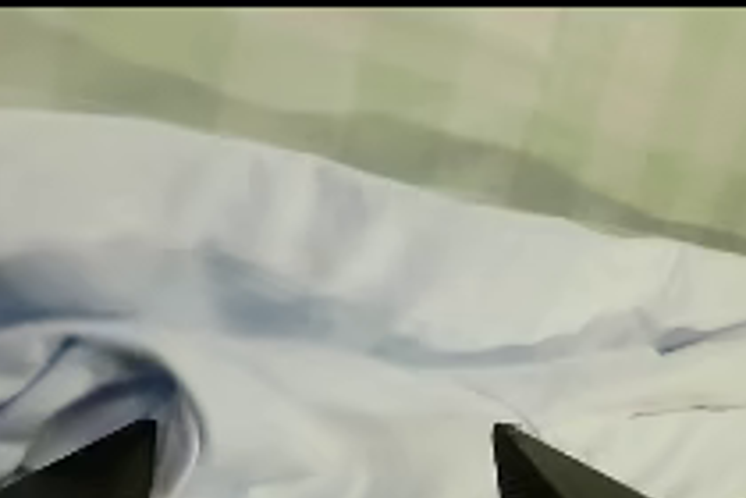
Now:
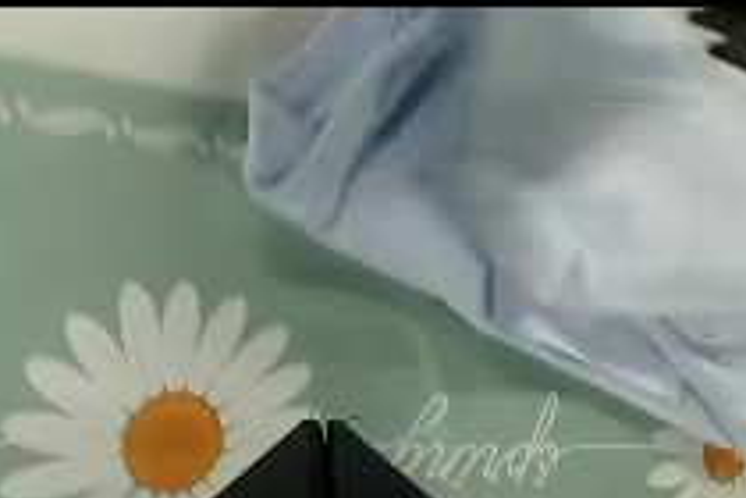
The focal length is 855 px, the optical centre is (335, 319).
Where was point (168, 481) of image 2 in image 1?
out of view
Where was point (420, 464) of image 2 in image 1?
out of view
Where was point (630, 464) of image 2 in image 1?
out of view
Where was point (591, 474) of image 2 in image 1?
out of view
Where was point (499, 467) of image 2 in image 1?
out of view
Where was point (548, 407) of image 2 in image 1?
out of view
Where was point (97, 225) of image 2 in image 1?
out of view
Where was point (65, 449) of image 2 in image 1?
out of view
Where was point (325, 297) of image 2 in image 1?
out of view
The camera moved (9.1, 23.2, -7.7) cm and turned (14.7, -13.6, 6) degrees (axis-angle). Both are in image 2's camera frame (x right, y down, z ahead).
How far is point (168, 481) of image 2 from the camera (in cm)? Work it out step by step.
Same point in image 1: out of view, so can't triangulate
Depth by eye ≈ 30.8 cm
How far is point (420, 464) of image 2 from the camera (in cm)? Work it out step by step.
Same point in image 1: out of view, so can't triangulate
Depth by eye ≈ 36.4 cm
